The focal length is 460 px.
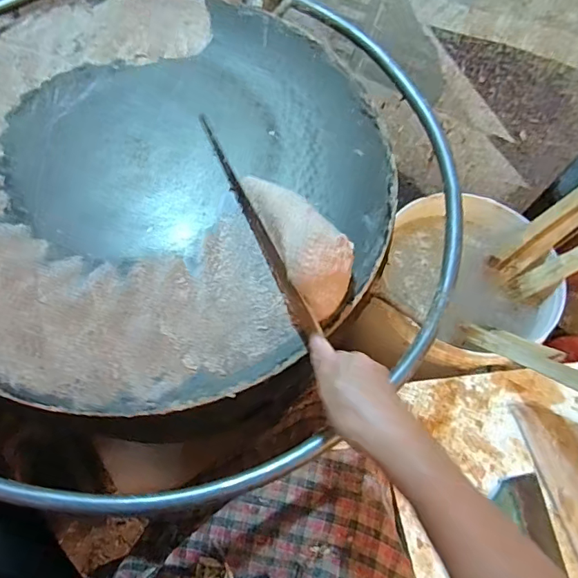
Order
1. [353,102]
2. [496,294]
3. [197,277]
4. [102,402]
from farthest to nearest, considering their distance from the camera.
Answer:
1. [496,294]
2. [353,102]
3. [197,277]
4. [102,402]

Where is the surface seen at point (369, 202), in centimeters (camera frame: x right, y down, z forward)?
(8.9, -10.1, 58.0)

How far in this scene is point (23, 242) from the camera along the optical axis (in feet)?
1.594

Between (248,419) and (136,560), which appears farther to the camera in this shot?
(248,419)

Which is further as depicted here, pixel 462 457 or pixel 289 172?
pixel 462 457

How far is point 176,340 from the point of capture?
1.522ft

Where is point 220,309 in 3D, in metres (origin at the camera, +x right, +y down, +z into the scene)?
(-0.078, 0.024, 0.489)

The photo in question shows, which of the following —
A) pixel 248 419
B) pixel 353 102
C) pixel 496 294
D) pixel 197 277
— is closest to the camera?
pixel 197 277

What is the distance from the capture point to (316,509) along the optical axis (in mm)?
500

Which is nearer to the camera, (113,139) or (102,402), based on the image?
(102,402)

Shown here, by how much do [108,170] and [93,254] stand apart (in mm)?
119

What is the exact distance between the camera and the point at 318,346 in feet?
1.422

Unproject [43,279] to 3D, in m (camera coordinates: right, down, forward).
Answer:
(-0.274, -0.010, 0.472)

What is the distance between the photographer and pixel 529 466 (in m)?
0.657

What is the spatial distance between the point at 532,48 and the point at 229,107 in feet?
1.654

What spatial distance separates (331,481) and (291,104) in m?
0.477

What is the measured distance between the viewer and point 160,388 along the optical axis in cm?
44.3

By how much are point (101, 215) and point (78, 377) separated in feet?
0.637

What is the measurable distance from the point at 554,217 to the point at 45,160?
0.752m

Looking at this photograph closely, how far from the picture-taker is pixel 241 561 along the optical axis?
1.583ft

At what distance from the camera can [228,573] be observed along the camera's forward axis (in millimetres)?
478

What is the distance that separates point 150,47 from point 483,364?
2.182 ft

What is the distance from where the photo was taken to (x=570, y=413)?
2.314 feet
